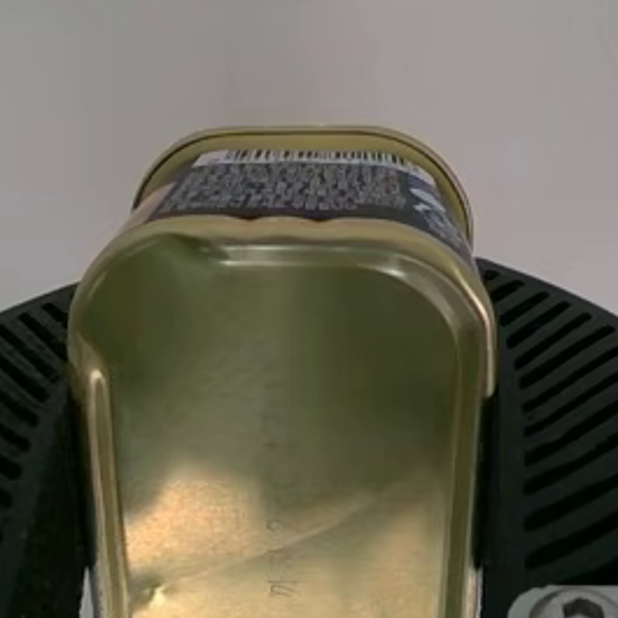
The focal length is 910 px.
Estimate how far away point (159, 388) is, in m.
0.10
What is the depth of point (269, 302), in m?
0.10
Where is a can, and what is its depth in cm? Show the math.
Position in the image: (281, 334)
Edges: (89, 488), (474, 488)
Size in pixels = 474 - 89 = 385 px
Physical size ≈ 4.5 cm
Distance = focal length * physical size / size in pixels = 910 * 4.5 / 385 = 10.6 cm
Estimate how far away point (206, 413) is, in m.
0.10
